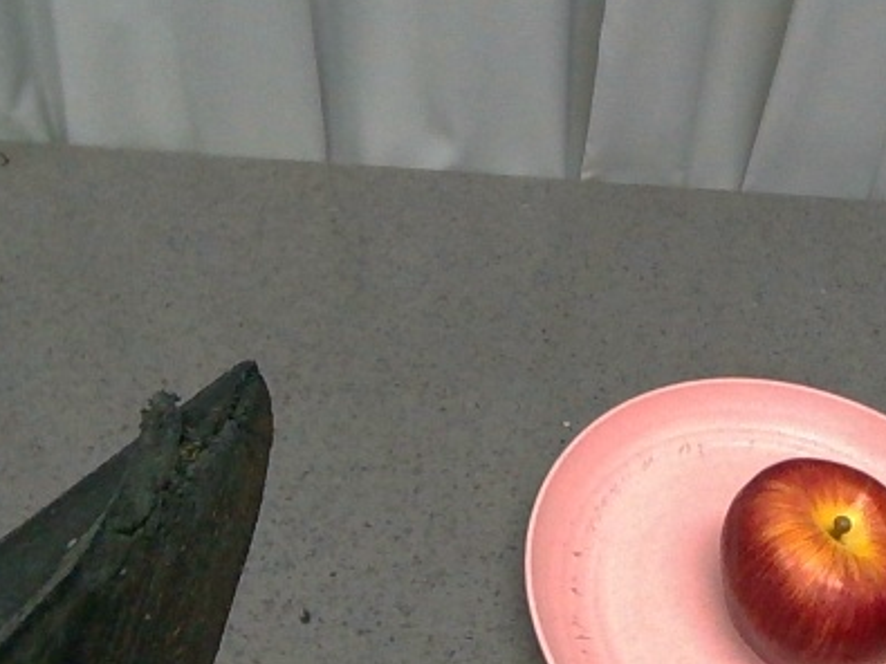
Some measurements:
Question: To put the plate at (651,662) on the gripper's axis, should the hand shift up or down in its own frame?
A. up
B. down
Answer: B

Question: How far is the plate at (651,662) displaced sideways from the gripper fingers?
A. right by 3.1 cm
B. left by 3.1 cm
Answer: A

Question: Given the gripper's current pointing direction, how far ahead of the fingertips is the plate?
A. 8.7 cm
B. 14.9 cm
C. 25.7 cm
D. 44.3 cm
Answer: B

